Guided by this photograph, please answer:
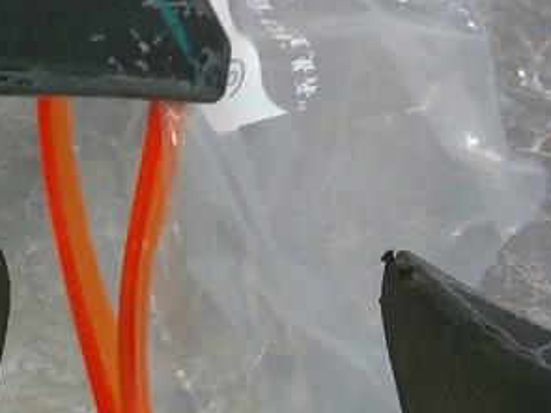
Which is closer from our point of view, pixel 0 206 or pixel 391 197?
pixel 0 206

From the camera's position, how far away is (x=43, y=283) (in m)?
0.28

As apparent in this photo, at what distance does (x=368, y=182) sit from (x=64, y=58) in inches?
8.79

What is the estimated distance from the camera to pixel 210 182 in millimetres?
303

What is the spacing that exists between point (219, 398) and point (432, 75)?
173 mm

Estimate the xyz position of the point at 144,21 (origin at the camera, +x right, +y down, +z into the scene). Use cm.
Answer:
(-2.2, -3.1, 11.9)

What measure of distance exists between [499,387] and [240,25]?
25.4cm

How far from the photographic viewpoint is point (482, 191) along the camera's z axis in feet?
1.09

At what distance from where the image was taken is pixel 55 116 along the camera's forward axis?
165 millimetres

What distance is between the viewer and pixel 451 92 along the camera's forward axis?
1.115ft

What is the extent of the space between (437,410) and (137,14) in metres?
0.08

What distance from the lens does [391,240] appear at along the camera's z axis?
0.32 meters

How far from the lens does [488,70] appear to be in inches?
13.68

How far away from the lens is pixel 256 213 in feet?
1.00

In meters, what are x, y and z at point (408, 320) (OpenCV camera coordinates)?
(0.023, 0.020, 0.134)

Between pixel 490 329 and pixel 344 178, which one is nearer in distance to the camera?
pixel 490 329

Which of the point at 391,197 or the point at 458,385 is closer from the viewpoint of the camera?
the point at 458,385

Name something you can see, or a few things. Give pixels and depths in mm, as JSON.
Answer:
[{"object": "zip-top bag", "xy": [352, 139], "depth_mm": 323}]
